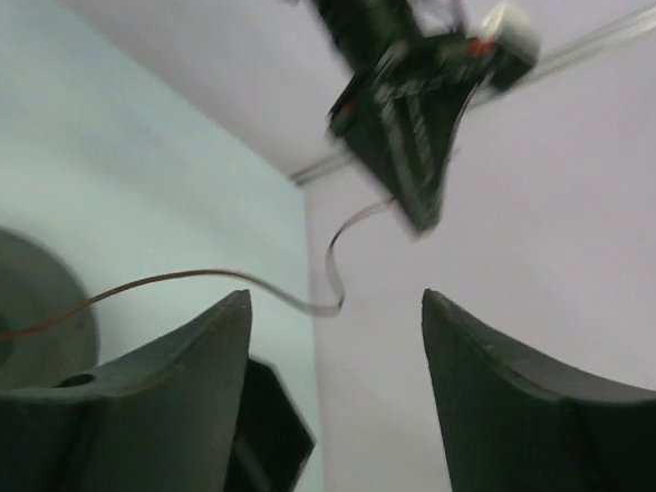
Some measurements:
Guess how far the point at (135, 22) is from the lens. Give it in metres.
I'd say 0.692 metres.
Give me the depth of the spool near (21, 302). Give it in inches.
Somewhere near 14.8 inches.
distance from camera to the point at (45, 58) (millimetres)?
Around 553 millimetres.
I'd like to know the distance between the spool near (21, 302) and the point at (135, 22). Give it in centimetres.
Around 51.2 centimetres.
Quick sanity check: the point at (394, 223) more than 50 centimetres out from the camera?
yes
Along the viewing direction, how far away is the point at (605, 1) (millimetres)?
Its depth is about 714 millimetres.
